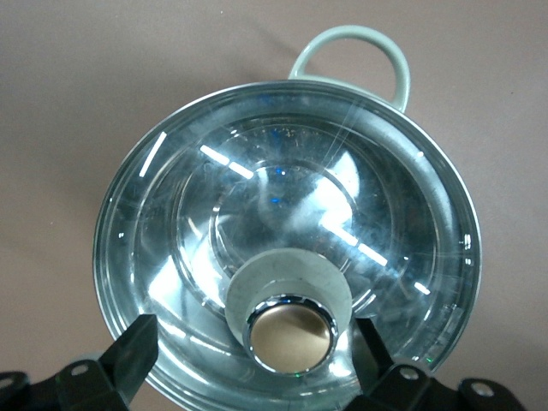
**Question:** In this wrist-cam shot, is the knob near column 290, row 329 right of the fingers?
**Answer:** yep

